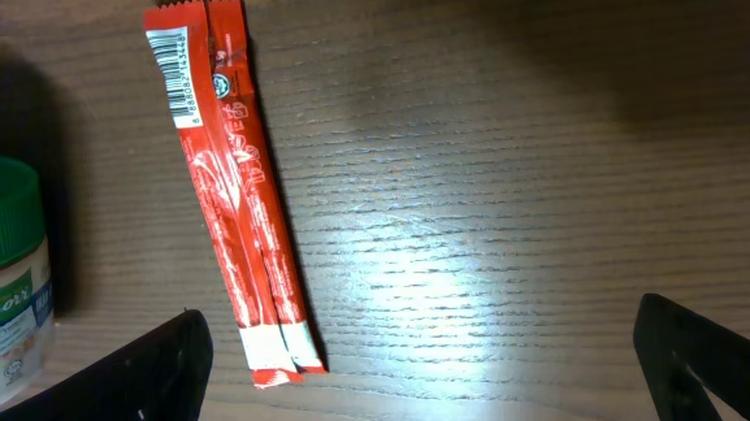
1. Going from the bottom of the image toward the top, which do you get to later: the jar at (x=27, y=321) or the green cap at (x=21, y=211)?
the green cap
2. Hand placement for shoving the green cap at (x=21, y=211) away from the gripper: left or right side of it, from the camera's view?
right
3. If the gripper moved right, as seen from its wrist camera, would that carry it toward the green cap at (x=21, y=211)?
no
